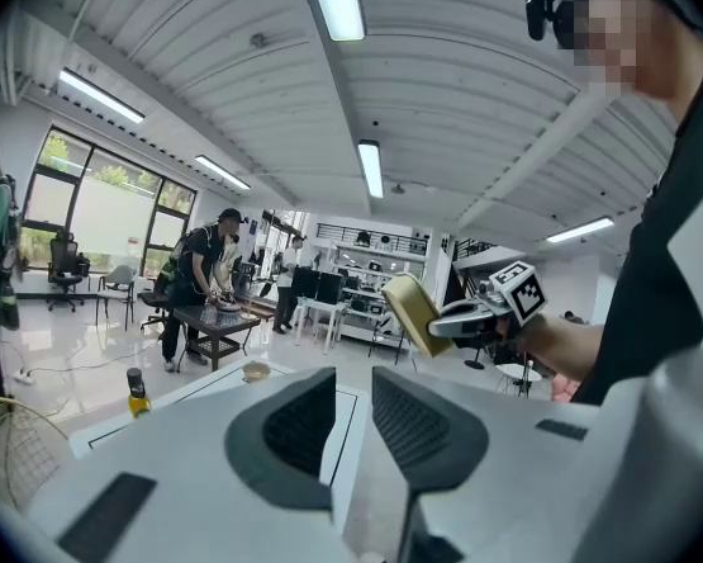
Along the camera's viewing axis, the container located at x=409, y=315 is 0.31 m out.
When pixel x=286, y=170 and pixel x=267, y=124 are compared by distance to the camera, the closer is pixel x=267, y=124.
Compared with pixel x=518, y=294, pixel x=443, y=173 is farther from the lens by 2.06 m.
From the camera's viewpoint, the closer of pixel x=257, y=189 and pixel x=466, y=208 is pixel x=466, y=208.
